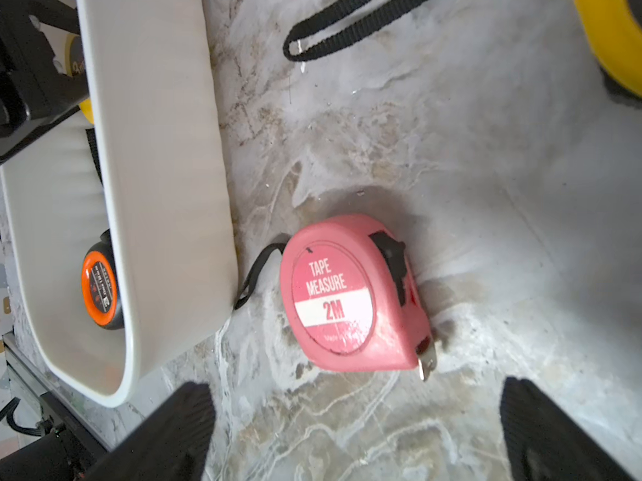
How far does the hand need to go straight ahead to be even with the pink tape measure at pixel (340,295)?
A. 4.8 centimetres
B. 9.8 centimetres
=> A. 4.8 centimetres
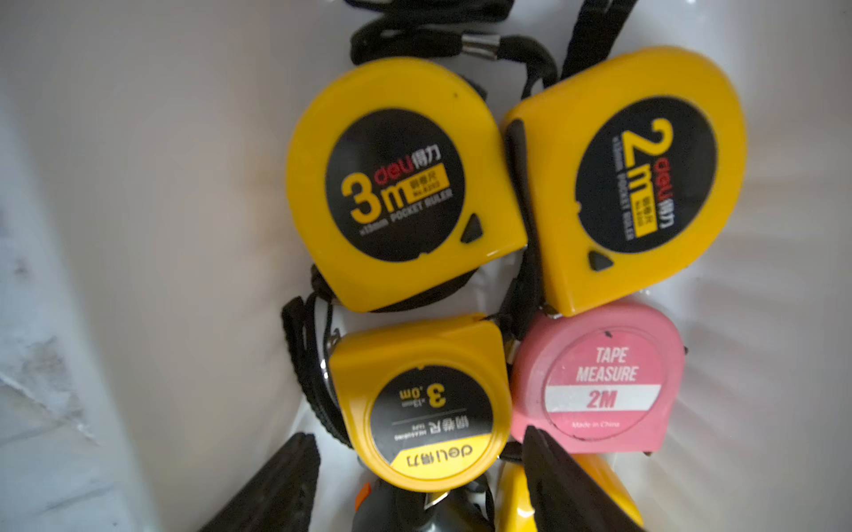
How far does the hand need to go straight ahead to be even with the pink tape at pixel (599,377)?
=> 1.4 centimetres
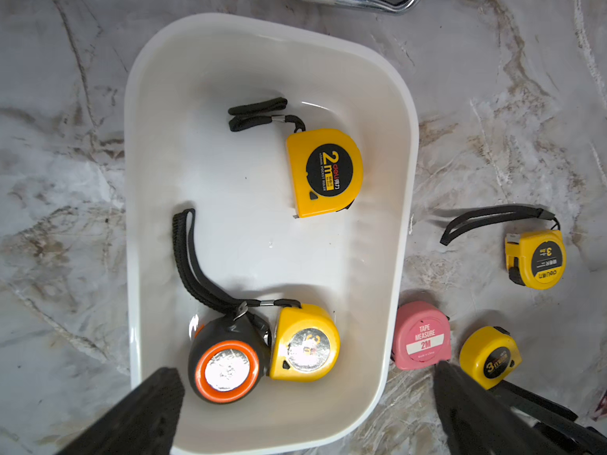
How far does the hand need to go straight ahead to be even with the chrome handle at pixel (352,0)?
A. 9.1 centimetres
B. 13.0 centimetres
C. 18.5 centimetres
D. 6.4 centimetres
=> C. 18.5 centimetres
